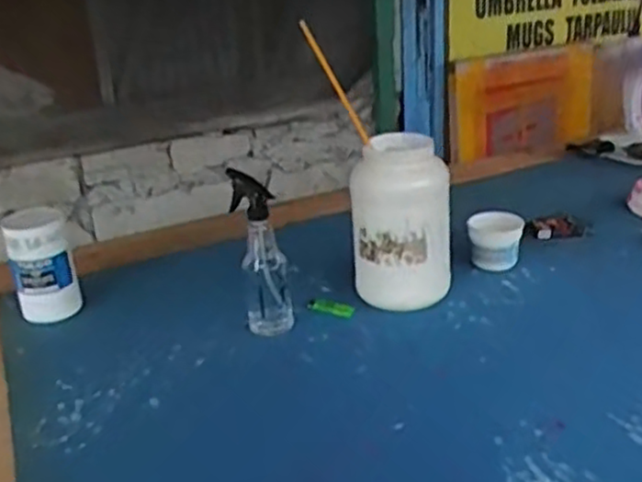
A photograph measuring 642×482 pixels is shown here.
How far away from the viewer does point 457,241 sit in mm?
1240

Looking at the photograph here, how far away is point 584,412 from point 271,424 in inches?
15.22

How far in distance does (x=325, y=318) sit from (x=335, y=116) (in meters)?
0.769

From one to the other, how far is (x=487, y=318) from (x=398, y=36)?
2.941 feet

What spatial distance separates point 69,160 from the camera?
1.533 meters

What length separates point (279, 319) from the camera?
112.7 cm

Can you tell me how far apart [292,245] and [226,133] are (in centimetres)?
39.9

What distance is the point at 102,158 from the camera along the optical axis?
1609 millimetres

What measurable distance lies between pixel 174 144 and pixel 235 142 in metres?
0.142

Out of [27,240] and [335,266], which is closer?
[27,240]

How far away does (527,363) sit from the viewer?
98.3 cm

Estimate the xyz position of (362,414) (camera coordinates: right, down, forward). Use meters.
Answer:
(0.051, 0.214, 0.900)

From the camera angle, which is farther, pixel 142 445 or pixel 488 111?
pixel 488 111

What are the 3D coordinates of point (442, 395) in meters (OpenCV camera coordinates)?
(0.157, 0.199, 0.941)

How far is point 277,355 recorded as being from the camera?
103.8cm

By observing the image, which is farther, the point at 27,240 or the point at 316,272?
the point at 316,272

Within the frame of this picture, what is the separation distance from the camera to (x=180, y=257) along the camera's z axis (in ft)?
4.381

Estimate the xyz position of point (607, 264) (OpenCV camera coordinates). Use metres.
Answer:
(0.484, 0.040, 1.227)

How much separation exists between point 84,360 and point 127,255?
0.433 metres

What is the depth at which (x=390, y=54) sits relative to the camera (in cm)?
177.1

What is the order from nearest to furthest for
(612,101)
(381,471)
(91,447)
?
(381,471) < (91,447) < (612,101)

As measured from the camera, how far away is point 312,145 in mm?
1772

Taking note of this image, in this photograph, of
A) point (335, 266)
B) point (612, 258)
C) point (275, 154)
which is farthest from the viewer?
point (275, 154)
